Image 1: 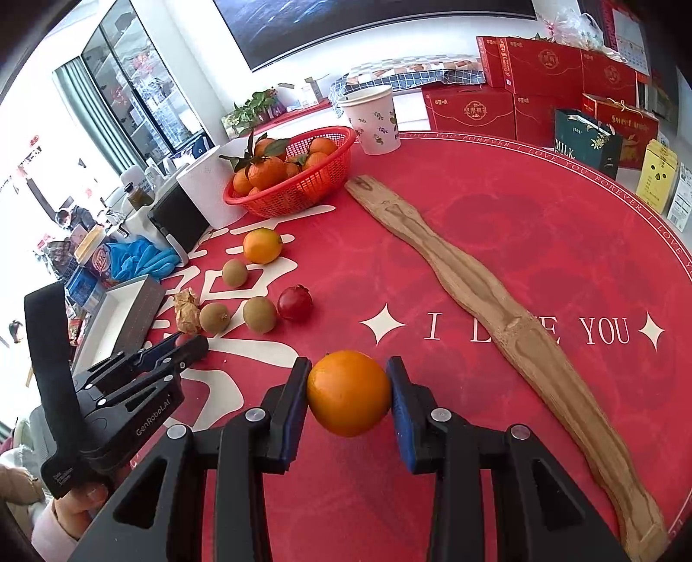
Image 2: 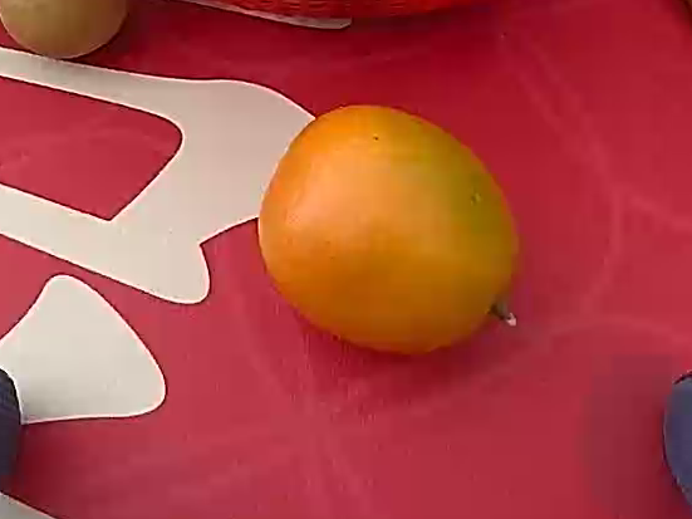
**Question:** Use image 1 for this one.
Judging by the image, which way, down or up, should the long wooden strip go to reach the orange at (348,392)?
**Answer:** down

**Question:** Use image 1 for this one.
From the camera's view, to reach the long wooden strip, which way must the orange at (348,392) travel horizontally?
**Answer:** right

